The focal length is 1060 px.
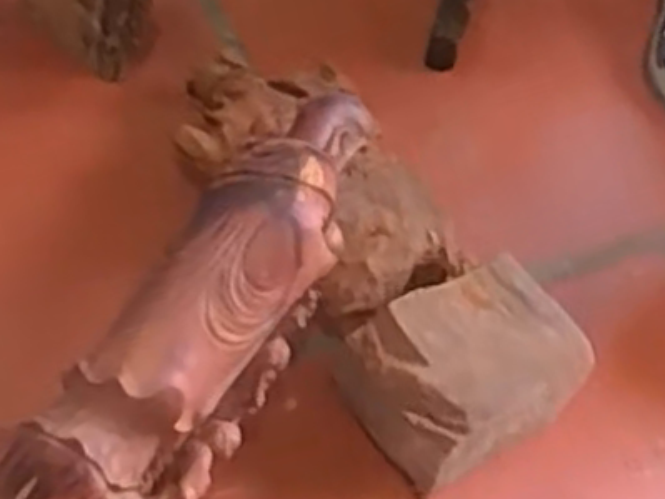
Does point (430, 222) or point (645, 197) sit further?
point (645, 197)

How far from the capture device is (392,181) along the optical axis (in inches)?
31.41

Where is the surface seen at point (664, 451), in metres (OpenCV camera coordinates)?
(0.235, 0.143, 0.802)

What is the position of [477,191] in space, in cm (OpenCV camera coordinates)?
(12.3, -5.1, 93.2)

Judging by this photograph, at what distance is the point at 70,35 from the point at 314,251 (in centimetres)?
38.9

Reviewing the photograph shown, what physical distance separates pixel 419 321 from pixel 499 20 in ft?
1.354

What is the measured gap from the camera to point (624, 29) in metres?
1.051

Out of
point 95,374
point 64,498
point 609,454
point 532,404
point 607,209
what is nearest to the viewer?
point 64,498

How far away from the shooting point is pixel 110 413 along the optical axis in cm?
57.1

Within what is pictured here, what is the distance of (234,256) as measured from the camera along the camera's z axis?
24.77 inches

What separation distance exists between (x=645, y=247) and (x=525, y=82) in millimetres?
185

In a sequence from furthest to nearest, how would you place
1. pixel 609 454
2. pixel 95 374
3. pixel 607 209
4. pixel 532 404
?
pixel 607 209, pixel 609 454, pixel 532 404, pixel 95 374

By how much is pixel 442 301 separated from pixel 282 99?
0.704 ft

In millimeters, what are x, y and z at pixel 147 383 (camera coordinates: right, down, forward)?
(-102, 73, 580)

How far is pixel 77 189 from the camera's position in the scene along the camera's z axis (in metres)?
0.862

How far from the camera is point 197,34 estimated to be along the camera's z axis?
94.4cm

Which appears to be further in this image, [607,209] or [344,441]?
[607,209]

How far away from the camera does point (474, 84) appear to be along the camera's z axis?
0.973m

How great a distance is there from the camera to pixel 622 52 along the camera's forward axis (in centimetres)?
103.2

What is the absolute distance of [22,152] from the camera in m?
0.872

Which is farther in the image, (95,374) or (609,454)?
(609,454)

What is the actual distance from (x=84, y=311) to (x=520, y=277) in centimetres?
32.9

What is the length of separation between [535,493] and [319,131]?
29.2 centimetres
